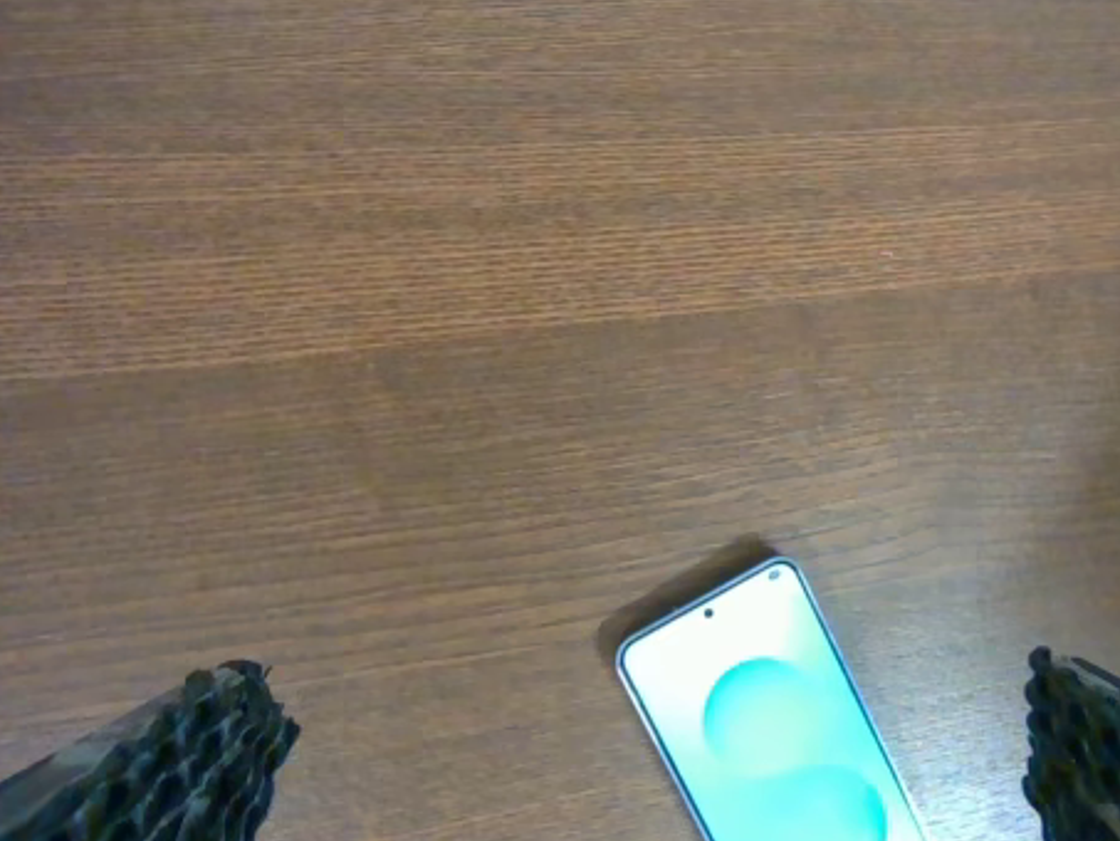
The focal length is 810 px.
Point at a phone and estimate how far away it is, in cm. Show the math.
Pixel: (735, 669)
Opposite edges: (684, 793), (861, 704)
Span in the image = sqrt((861 - 684)**2 + (793 - 704)**2) = 198 px
Actual span ~ 6.8 cm
Distance from the camera = focal length * actual span / span in the image = 810 * 6.8 / 198 = 27.8 cm
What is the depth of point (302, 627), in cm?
25.0
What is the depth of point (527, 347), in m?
0.265
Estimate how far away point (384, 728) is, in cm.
25.6
